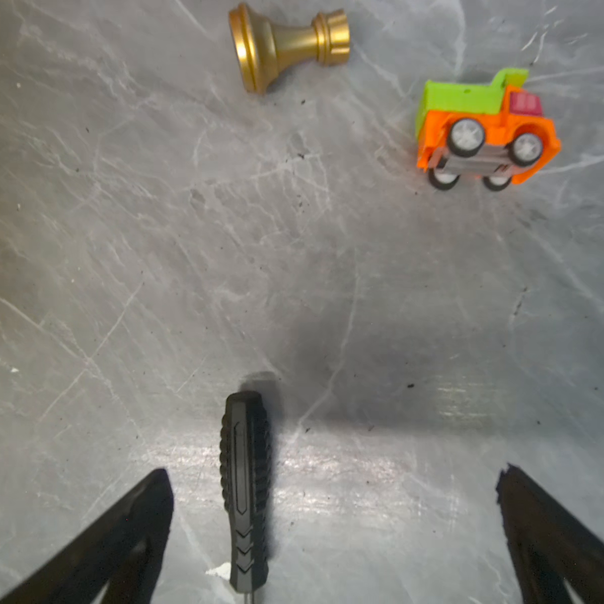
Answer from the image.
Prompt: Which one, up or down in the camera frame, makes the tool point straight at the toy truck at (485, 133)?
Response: up

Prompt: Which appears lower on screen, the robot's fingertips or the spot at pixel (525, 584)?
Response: the spot at pixel (525, 584)

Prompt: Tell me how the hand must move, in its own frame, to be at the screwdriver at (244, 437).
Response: left 3.7 cm / down 2.4 cm / forward 3.8 cm

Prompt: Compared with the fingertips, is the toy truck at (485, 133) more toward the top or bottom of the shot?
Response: top

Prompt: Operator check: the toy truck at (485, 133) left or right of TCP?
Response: right

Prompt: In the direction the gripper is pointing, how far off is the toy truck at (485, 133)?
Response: 7.1 cm

